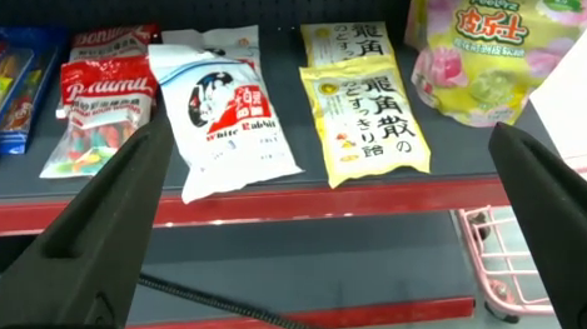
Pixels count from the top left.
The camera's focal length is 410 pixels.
Prompt: I'd like to know the width of the yellow bag at (369,131).
Options: 46.3cm | 23.3cm | 11.8cm | 5.9cm
Response: 11.8cm

Prompt: How far from the camera would you say the yellow bag at (369,131) is?
Options: 48.7cm | 21.6cm | 32.5cm | 73.0cm
Response: 48.7cm

Prompt: distance from the yellow bag at (369,131) to the white bag at (235,153)?
Options: 30.9cm | 16.0cm
Response: 16.0cm

